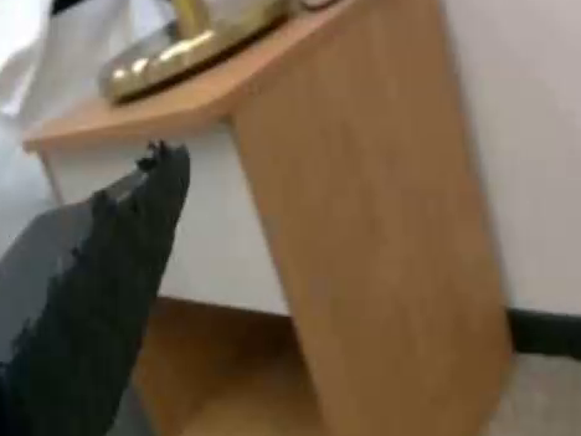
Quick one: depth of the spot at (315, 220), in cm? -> 56.1 centimeters
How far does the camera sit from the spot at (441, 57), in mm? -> 690 millimeters
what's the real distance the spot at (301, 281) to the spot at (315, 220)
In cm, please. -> 4.4 centimeters
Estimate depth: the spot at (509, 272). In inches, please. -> 30.9 inches
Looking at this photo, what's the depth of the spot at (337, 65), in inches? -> 22.7 inches
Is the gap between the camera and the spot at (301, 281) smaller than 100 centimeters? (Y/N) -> Y
